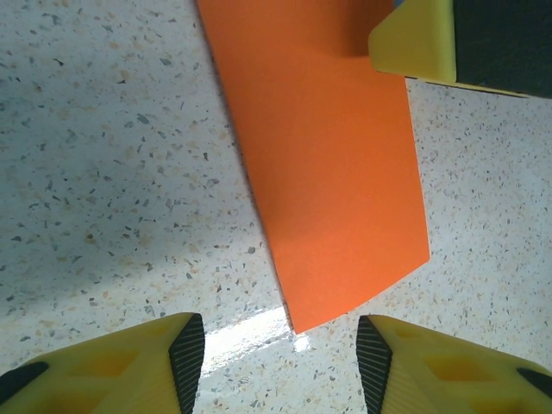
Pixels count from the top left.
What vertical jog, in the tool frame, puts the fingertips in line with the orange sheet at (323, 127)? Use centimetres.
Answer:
3.1 centimetres up
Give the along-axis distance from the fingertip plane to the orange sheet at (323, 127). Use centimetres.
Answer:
10.5 centimetres
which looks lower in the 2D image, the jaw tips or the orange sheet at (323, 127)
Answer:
the jaw tips
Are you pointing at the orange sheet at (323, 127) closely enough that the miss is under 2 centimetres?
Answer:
nope
